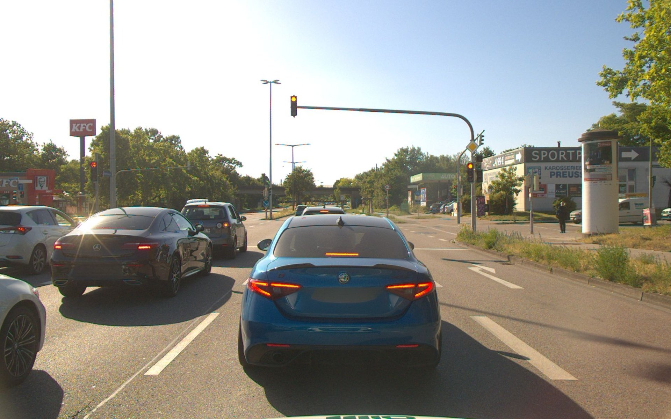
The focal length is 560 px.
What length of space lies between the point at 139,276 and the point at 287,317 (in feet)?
15.6

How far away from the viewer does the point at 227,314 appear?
7.94 meters

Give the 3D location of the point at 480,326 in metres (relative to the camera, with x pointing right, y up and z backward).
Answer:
(1.81, -1.50, -7.34)

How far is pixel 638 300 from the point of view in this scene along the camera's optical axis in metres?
9.80

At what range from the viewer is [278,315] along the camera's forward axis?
4.52 meters

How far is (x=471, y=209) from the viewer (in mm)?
62633

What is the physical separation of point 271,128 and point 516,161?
2603cm

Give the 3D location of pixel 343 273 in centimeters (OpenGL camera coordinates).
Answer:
(2, -52, -452)

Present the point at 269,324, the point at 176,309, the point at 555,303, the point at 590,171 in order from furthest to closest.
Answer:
1. the point at 590,171
2. the point at 555,303
3. the point at 176,309
4. the point at 269,324

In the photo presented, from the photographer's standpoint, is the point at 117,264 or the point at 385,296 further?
the point at 117,264

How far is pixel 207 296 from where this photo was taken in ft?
31.3

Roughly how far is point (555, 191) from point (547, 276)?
45.8m

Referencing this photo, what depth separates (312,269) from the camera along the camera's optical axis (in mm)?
4561

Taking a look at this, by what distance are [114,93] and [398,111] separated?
1282cm

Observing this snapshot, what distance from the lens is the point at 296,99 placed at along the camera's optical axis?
2432cm

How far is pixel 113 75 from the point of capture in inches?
1005

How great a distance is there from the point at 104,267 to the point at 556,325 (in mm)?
6506

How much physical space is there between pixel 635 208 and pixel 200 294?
37295 mm

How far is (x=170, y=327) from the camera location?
23.3 ft

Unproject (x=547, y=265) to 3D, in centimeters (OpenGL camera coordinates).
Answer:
(523, -142, -1428)

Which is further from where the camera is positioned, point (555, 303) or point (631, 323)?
point (555, 303)

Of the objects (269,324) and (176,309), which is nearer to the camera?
(269,324)

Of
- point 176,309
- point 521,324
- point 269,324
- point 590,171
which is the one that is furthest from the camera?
point 590,171
